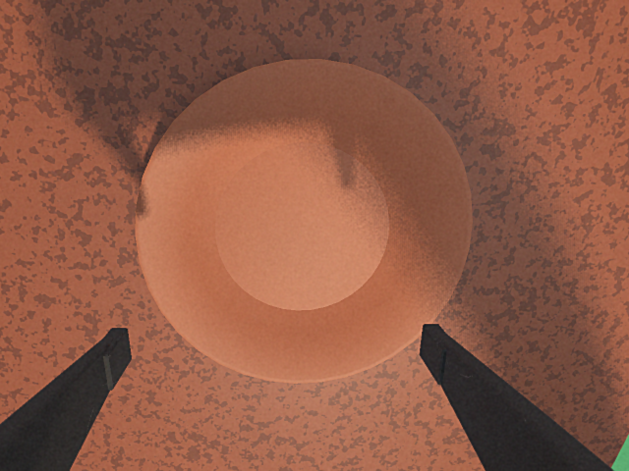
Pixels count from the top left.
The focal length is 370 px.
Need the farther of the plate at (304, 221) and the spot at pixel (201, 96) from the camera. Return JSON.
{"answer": "plate at (304, 221)"}

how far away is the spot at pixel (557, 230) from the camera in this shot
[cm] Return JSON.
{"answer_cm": 25.6}

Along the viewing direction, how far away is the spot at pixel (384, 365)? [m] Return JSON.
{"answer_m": 0.272}

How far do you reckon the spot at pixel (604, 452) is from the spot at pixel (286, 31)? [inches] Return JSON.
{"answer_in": 15.8}

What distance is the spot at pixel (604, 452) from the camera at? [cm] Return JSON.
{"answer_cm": 32.0}

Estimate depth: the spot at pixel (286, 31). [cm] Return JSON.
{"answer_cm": 20.1}

